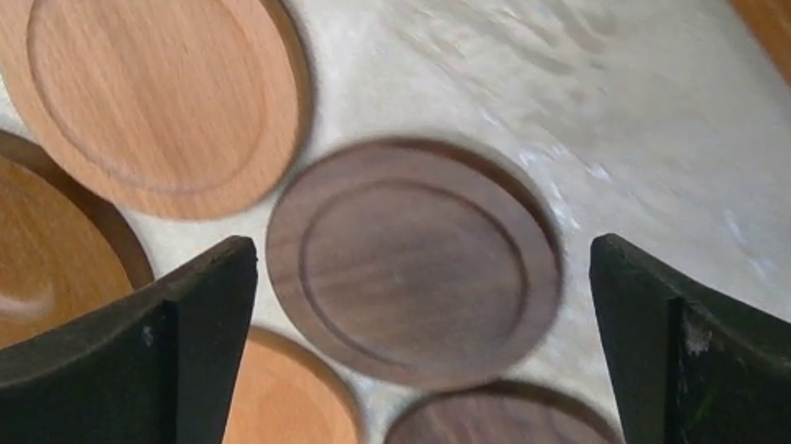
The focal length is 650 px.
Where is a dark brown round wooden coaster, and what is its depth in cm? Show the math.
Pixel: (413, 260)
Edge pixels: (267, 263), (561, 263)
Apparent span = 561 − 267 = 294 px
Actual span ≈ 8.9 cm
Depth = focal length × actual span / apparent span = 650 × 8.9 / 294 = 19.7 cm
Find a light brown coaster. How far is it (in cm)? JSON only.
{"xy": [145, 60], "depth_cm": 17.3}
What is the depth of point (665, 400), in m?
0.104
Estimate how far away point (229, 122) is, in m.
0.178
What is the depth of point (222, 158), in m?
0.184
